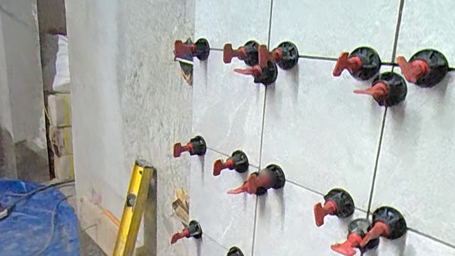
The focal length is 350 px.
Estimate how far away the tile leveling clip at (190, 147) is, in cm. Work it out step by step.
Endpoints: (173, 147), (206, 145)
Actual size ≈ 5.1 cm
Size in the image = √((206 - 173)² + (147 - 145)²) = 33 px
Distance = focal length × actual size / size in the image = 350 × 5.1 / 33 = 54.1 cm
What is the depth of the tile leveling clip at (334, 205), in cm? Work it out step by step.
Endpoints: (313, 212), (353, 199)
Actual size ≈ 4.3 cm
Size in the image = √((353 - 313)² + (212 - 199)²) = 42 px
Distance = focal length × actual size / size in the image = 350 × 4.3 / 42 = 35.8 cm
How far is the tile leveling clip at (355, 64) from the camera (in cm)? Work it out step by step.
Endpoints: (335, 63), (381, 63)
Actual size ≈ 4.2 cm
Size in the image = 381 - 335 = 46 px
Distance = focal length × actual size / size in the image = 350 × 4.2 / 46 = 32.0 cm
